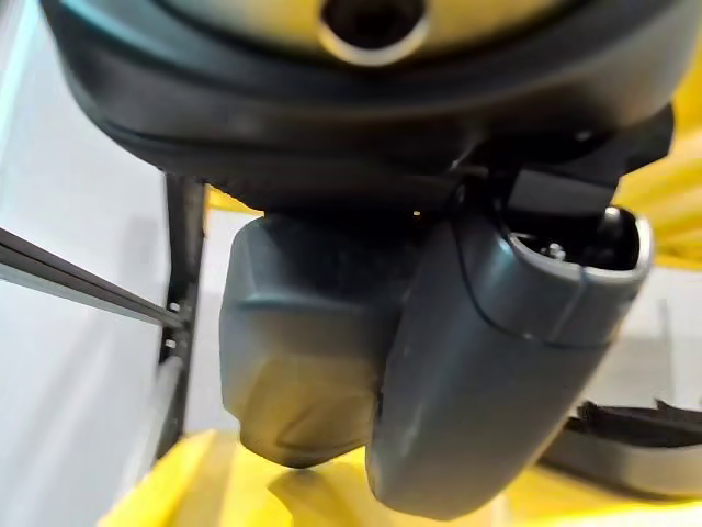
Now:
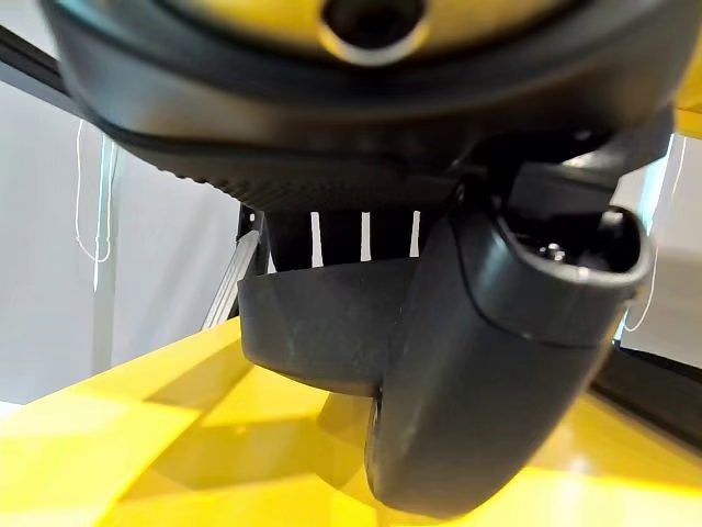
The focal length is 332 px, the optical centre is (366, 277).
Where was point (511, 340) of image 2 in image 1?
on the gripper
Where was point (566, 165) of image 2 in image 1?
moved
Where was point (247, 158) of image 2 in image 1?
on the gripper
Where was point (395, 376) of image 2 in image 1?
on the gripper
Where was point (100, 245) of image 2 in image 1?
out of view
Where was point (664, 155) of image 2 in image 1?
on the gripper
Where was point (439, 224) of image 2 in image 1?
on the gripper
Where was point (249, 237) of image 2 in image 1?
[169, 365]
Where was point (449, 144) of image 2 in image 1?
on the gripper
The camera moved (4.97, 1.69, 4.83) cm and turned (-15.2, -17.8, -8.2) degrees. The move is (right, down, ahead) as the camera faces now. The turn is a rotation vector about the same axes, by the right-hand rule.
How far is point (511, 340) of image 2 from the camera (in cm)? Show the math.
Match in image 1: it moves with the camera, so can't triangulate
Depth ≈ 5.5 cm
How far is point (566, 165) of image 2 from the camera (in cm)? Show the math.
Match in image 1: it moved, so can't triangulate
Depth ≈ 5.3 cm
